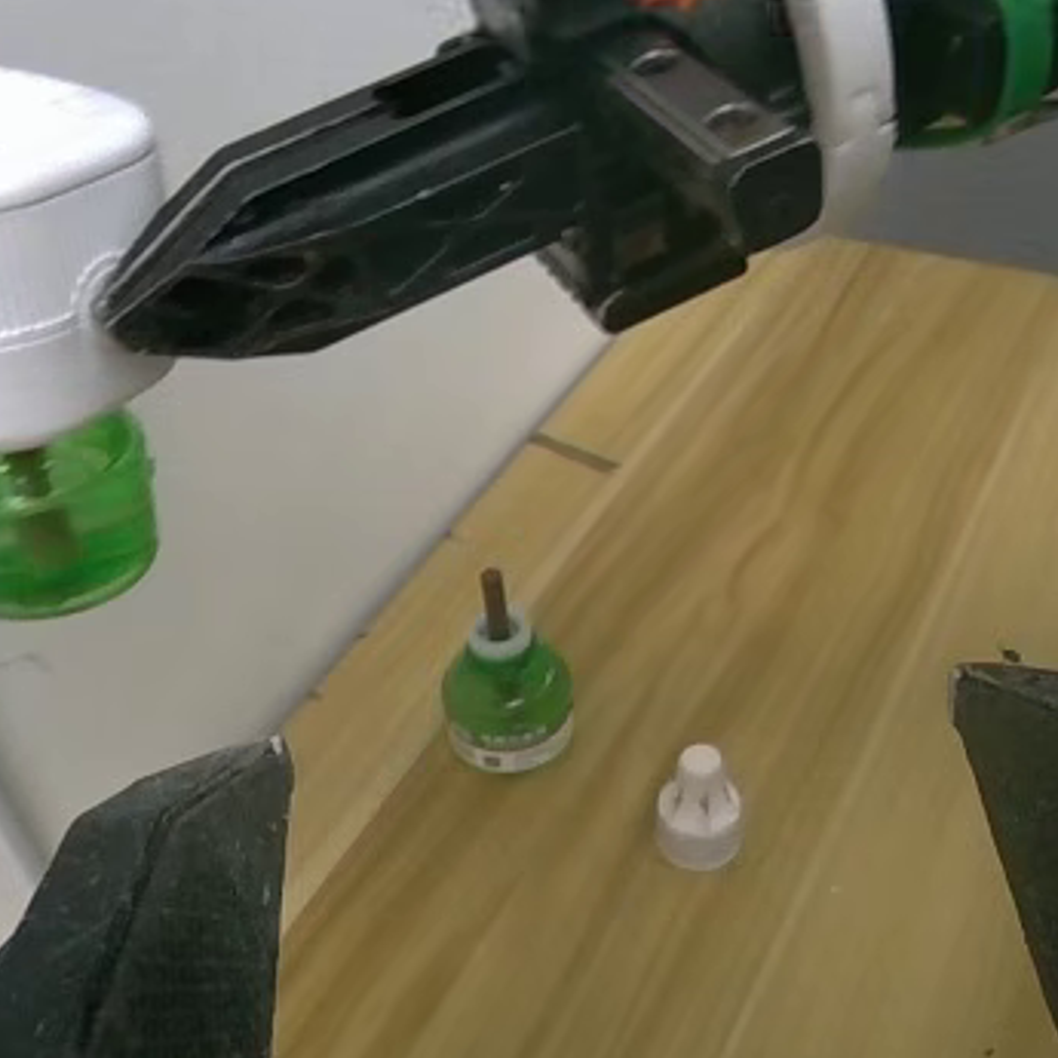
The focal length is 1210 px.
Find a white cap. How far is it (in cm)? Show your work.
Position in the image: (697, 829)
Edge pixels: (660, 808), (740, 808)
Span in the image = 740 - 660 = 80 px
True span: about 2.4 cm
Depth = focal length * true span / span in the image = 1210 * 2.4 / 80 = 36.3 cm
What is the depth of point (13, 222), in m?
0.158
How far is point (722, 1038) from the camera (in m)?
0.340
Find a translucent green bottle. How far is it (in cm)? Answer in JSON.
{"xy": [29, 535], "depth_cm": 19.3}
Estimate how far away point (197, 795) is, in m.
0.086
